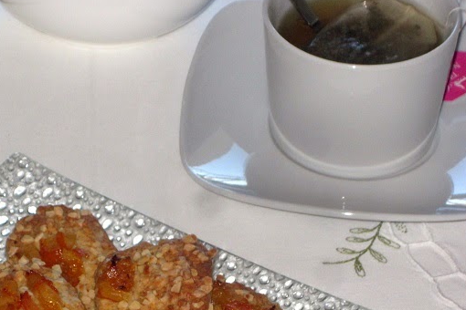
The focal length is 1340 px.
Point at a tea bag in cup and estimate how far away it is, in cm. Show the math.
Pixel: (375, 34)
Opposite edges: (307, 45), (436, 26)
Size in pixels = √((436 - 307)² + (45 - 26)²) = 130 px
True size ≈ 5.9 cm
Depth = focal length · true size / size in pixels = 1340 · 5.9 / 130 = 60.8 cm
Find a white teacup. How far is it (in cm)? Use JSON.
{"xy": [362, 94], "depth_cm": 58.2}
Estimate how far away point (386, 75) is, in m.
0.574
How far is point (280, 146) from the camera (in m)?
0.634
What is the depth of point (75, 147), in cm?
65.8
